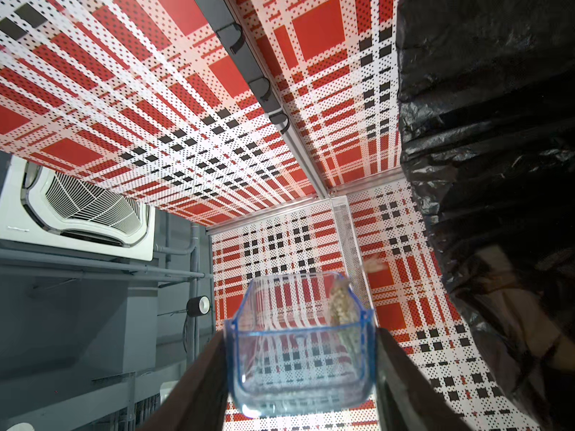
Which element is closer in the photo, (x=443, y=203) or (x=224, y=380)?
(x=224, y=380)

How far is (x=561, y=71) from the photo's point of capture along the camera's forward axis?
0.167 meters

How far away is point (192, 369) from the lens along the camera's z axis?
0.250 feet

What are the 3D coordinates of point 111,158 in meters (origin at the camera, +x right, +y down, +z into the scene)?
(-0.370, -0.112, 0.526)

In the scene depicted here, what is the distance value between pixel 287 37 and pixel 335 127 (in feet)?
0.803

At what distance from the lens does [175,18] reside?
312 millimetres

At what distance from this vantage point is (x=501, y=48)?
0.562 feet

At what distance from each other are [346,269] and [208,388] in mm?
733

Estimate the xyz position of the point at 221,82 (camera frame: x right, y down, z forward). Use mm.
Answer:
(-109, -209, 409)

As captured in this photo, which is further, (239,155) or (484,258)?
(239,155)

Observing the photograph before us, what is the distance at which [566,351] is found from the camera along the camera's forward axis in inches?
5.13

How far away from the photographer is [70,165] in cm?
52.6

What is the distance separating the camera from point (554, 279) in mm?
151

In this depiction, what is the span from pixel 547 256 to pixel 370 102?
44.5 centimetres

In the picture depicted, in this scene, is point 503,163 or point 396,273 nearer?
point 503,163

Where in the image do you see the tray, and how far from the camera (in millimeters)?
(300, 347), 77 millimeters

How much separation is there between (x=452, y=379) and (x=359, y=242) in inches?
16.45

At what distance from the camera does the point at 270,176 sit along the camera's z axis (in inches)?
28.50
